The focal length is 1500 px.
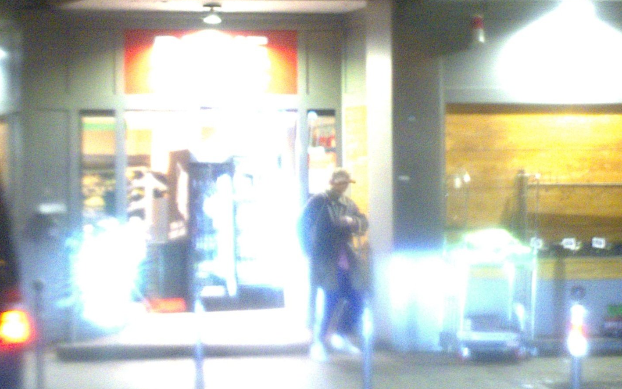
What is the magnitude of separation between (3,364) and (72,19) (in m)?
8.60

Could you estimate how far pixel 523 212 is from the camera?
14.8m

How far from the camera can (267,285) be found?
1850 cm

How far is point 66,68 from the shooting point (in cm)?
1546

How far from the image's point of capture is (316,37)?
15.7 metres

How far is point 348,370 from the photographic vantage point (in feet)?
45.9

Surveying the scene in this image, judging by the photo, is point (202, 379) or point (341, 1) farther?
point (341, 1)

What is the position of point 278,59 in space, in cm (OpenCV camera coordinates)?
(-34, -140, 1567)

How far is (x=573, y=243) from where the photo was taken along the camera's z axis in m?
14.6

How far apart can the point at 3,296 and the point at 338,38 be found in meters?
8.91

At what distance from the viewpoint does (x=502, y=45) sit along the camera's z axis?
14776mm

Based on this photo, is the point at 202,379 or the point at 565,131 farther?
the point at 565,131

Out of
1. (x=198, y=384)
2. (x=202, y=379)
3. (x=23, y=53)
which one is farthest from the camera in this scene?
(x=23, y=53)

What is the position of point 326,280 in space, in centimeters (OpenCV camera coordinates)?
(14, 79, 1386)

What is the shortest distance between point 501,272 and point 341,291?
5.83ft

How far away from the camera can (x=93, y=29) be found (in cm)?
1546

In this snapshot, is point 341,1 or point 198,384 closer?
point 198,384

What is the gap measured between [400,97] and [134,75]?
9.35 ft

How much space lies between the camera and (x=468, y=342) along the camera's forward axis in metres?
14.2

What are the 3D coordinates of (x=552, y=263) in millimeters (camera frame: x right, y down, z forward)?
(2384, 673, 14786)

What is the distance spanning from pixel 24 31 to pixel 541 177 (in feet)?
18.2

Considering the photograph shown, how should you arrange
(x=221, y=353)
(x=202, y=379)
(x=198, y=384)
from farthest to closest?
1. (x=221, y=353)
2. (x=198, y=384)
3. (x=202, y=379)

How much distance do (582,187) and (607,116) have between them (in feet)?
2.44
